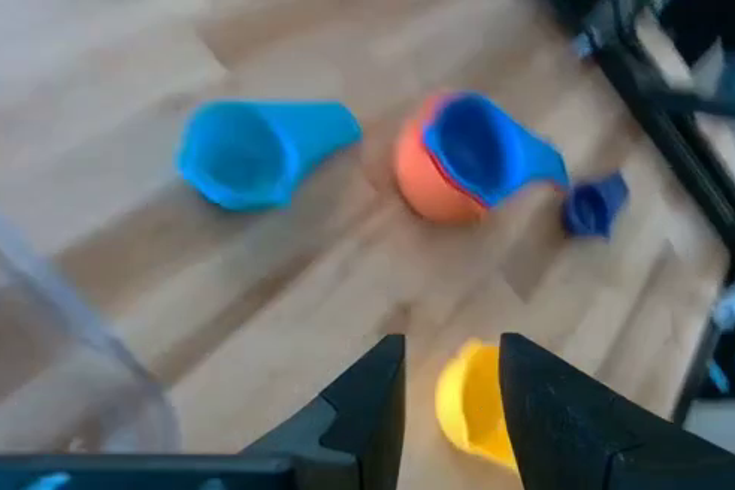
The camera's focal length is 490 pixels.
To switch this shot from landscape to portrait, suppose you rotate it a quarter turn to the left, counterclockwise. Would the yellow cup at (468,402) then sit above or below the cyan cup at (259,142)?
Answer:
above
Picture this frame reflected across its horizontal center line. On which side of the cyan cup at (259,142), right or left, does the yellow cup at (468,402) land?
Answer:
right
